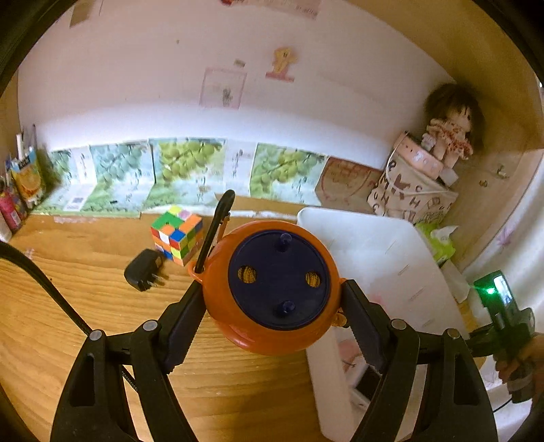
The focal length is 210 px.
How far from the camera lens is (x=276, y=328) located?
3.46 inches

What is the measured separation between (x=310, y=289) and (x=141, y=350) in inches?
3.20

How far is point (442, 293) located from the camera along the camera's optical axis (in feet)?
0.821

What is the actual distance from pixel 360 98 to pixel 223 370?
0.501 metres

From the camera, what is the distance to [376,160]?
446 mm

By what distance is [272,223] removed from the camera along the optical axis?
113 mm

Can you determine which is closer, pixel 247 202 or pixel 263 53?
pixel 263 53

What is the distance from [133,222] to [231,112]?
10.37 inches

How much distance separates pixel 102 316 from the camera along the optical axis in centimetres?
18.7

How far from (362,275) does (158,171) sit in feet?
1.477

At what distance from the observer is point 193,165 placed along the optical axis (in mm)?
391

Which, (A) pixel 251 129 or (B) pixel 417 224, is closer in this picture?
(A) pixel 251 129

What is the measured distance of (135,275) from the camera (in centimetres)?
22.2

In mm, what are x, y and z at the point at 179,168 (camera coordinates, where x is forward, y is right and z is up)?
(389, -192, 121)

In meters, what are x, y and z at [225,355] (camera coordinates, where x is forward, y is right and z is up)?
(0.207, -0.054, -0.150)

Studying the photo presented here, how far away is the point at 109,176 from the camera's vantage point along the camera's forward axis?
0.352 m

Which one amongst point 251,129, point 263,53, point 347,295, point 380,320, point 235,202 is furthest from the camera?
point 235,202

